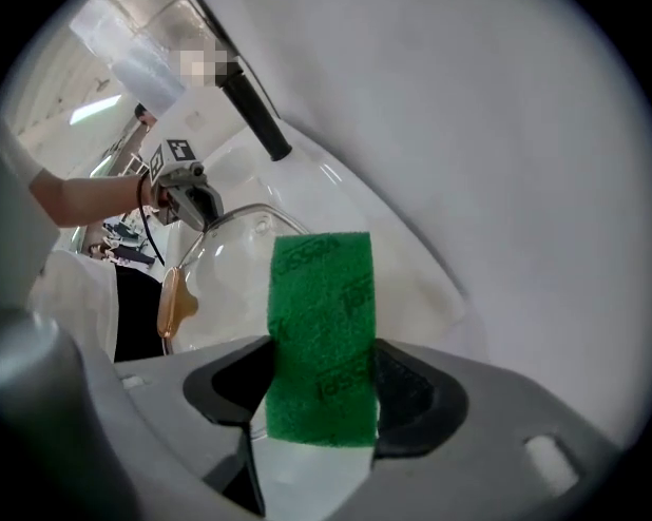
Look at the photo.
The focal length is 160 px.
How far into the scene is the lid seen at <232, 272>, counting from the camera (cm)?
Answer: Somewhere near 21.2 centimetres.
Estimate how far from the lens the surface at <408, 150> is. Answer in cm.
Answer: I'd estimate 8.6 centimetres.
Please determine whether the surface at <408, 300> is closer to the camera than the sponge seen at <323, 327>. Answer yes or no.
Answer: no
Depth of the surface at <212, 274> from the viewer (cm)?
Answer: Looks like 22.5 centimetres.
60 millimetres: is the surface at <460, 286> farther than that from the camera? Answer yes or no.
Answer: yes
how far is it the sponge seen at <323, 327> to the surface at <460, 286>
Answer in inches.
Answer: Estimated: 4.4 inches.
